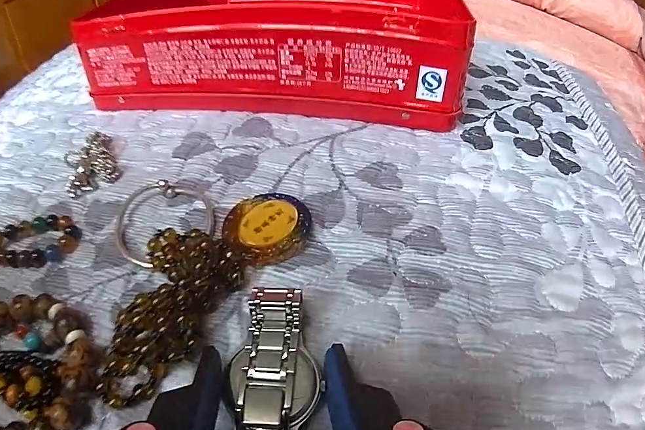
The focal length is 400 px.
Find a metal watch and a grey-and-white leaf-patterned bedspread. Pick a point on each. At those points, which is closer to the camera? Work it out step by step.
Metal watch: pixel (273, 390), depth ≈ 11.7 cm
Grey-and-white leaf-patterned bedspread: pixel (502, 279), depth ≈ 14.5 cm
Comparison: 11.7 < 14.5
Closer to the camera: metal watch
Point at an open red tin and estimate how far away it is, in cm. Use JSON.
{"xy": [273, 34], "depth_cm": 19.0}
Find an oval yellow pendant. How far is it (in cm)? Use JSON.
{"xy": [270, 227], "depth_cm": 16.2}
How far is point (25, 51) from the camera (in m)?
1.179
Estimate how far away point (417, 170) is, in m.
0.191
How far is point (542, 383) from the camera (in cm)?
11.5
